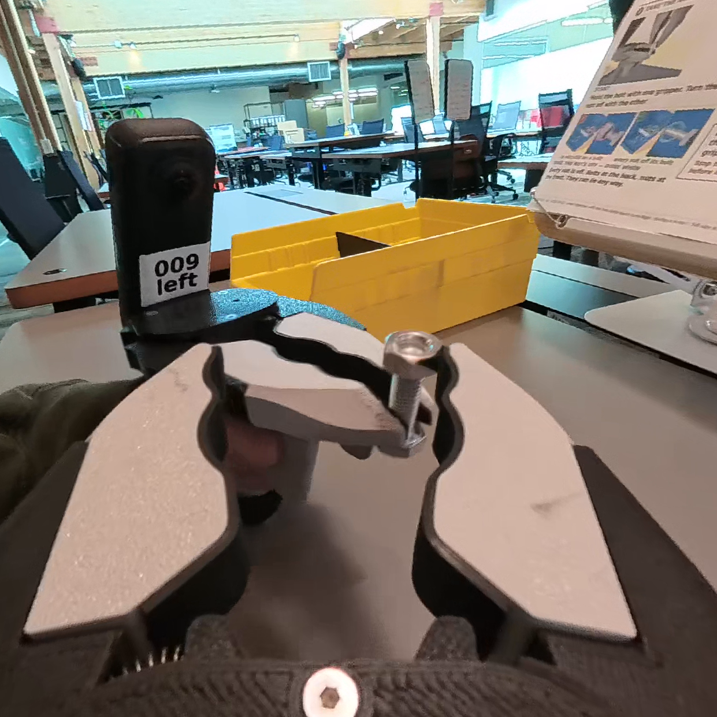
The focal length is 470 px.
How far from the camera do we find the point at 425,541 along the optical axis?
0.240ft

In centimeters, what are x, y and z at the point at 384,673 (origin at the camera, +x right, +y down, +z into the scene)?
(0.2, 3.6, 5.1)

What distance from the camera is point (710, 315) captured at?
0.45 m

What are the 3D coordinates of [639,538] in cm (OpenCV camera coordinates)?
(4.3, 2.8, 7.4)

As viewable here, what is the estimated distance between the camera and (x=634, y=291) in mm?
563

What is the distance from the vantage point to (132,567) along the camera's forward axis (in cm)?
6.4

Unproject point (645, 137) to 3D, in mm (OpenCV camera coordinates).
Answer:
(220, -171, 388)

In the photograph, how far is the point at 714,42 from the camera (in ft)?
1.19

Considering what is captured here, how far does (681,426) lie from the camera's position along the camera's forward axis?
0.32 metres

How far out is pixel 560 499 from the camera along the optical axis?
80mm

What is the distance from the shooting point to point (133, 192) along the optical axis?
0.627 ft

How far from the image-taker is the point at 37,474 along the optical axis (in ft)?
0.77
